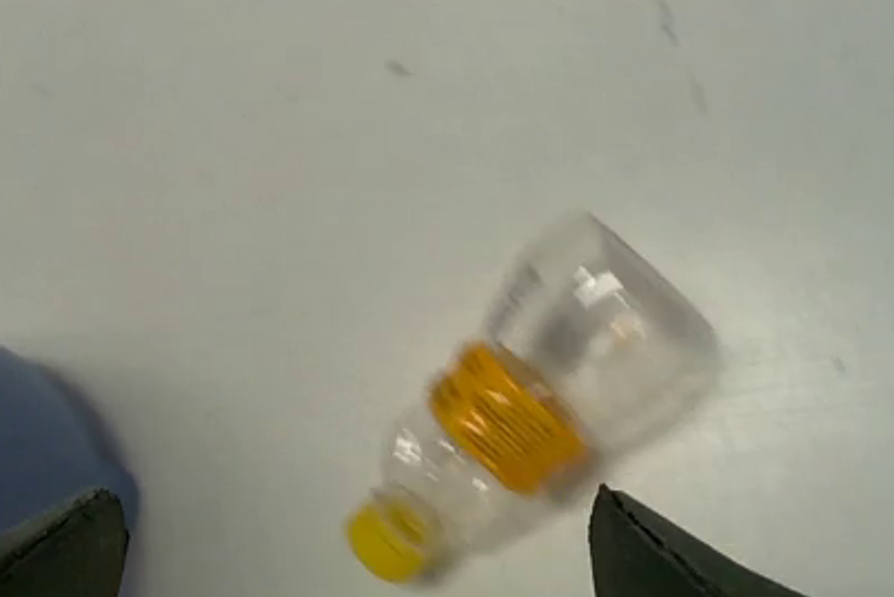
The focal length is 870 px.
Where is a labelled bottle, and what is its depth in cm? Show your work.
Location: (593, 351)
Opposite edges: (377, 574), (658, 274)
Size in the image = √((658 - 377)² + (574 - 274)²) = 411 px
Actual size ≈ 15.2 cm
Distance = focal length × actual size / size in the image = 870 × 15.2 / 411 = 32.2 cm
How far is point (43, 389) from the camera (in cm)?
38.6
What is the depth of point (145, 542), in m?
0.40
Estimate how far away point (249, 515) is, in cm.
37.9
